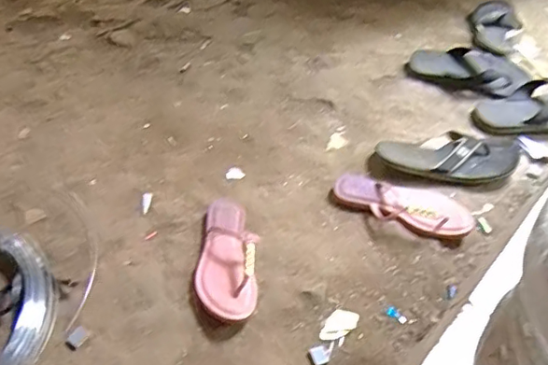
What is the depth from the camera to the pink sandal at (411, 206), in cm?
91.6
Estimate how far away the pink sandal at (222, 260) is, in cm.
83.8
